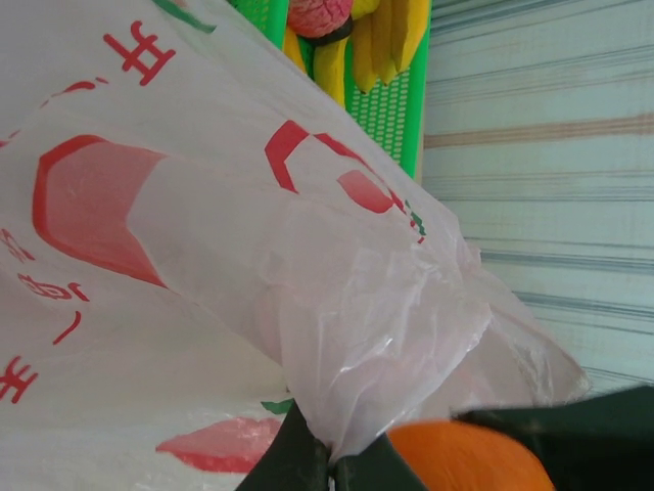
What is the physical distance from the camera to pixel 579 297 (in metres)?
0.678

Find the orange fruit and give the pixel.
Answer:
(465, 461)

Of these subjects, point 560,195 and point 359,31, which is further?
point 560,195

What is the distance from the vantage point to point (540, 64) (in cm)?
69.6

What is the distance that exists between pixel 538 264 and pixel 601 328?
0.142m

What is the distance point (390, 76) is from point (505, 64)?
39.1cm

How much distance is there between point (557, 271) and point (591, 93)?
0.304 metres

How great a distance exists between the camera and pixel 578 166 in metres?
0.671

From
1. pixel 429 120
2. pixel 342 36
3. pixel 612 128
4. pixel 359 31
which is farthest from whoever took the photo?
pixel 429 120

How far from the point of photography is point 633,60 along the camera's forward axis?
62.5 cm

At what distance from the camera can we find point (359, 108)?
0.504 meters

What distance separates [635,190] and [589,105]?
0.519 feet

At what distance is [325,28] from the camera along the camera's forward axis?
36.1cm

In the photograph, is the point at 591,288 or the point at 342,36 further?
the point at 591,288

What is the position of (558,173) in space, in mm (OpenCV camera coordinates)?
(411, -121, 689)

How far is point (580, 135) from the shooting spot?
668 millimetres

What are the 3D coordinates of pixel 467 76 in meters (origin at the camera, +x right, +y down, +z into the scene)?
(0.280, -0.322, 0.766)

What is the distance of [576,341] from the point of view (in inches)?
26.91
